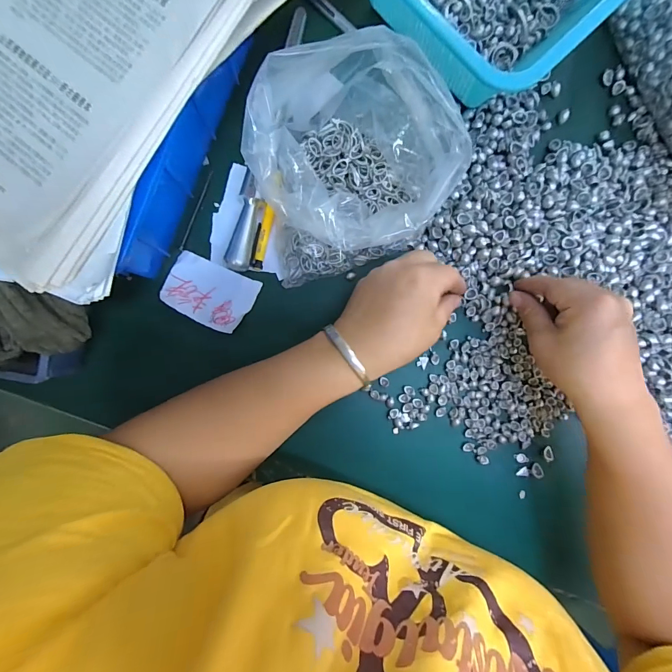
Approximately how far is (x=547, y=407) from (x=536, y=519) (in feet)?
0.341

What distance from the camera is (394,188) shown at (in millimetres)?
313

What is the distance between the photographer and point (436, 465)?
1.114ft

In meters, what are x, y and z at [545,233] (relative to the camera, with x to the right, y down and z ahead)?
(0.189, -0.092, 0.327)

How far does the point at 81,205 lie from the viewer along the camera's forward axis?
217 millimetres

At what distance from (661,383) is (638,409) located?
0.112 m

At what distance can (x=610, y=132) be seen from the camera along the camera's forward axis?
0.347 meters

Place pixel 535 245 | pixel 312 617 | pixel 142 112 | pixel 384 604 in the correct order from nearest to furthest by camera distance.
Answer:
pixel 312 617, pixel 384 604, pixel 142 112, pixel 535 245

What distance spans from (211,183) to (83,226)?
133mm

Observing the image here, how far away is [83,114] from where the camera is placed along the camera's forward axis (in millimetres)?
214

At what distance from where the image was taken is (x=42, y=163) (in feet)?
0.705

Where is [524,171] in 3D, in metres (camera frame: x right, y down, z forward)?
(0.175, -0.154, 0.337)

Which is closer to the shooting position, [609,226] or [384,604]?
[384,604]

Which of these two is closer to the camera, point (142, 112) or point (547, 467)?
point (142, 112)

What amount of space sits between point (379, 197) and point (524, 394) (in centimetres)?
22.2

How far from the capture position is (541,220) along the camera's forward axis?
1.083 ft

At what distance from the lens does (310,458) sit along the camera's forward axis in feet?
1.076

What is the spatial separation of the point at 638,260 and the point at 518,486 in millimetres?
238

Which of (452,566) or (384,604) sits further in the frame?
(452,566)

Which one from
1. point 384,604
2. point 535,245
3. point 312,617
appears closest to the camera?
point 312,617

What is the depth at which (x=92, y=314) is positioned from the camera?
1.024 ft

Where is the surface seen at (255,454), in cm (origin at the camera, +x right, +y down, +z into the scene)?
(-6.2, 9.2, 27.9)

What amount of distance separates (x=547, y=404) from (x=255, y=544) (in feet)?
0.944
